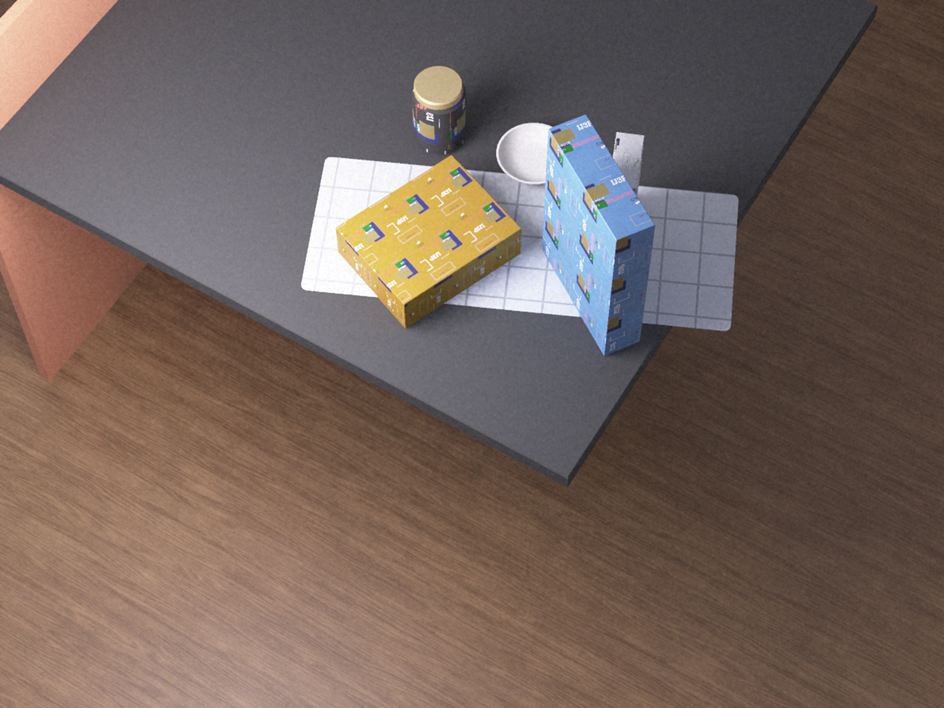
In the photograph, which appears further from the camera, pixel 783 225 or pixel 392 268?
pixel 783 225

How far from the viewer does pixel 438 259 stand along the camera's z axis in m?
2.791

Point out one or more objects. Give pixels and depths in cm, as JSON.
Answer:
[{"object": "jar", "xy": [439, 110], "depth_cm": 287.2}, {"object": "bowl", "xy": [525, 153], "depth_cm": 295.9}]

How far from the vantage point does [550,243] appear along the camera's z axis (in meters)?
2.823

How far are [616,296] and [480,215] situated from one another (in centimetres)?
27.7

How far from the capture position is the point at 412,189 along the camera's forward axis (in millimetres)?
2851

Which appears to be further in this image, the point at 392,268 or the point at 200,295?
the point at 200,295

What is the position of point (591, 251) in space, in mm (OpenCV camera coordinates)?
(160, -137, 2650)

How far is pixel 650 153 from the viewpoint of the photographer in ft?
9.724

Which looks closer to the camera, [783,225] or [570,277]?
[570,277]

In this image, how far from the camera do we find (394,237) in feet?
9.219

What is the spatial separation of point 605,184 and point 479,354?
344 millimetres

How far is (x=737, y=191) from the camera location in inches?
115.26

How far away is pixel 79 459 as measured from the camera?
3436 millimetres

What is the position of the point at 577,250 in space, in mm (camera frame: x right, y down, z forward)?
(143, -141, 2713)

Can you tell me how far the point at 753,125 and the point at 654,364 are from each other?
2.154 feet

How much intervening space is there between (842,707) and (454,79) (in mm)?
1194

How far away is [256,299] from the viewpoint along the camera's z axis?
2835mm
